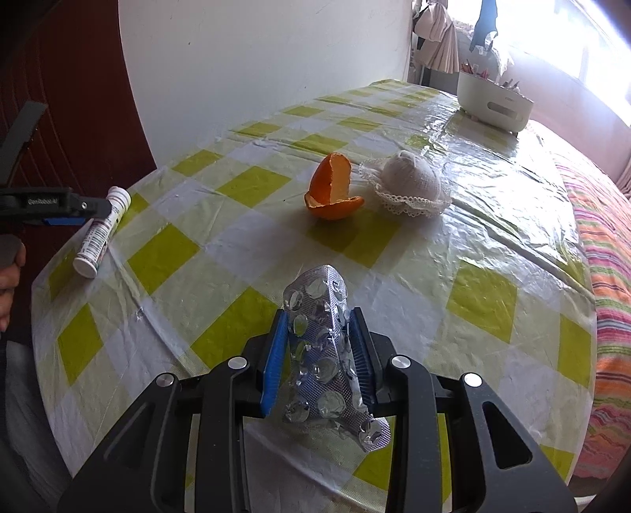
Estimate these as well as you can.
(1) Which one is farther, camera-wise: the orange peel located at (333, 190) or the crumpled silver blister pack located at (325, 355)?
Solution: orange peel
(2) Distance of the white lacy cloth ball located at (410, 186) relative to the crumpled silver blister pack located at (325, 355)? (in mm)
Solution: 134
(3) How wide does the orange peel located at (333, 190) measure? (in mm)
Solution: 39
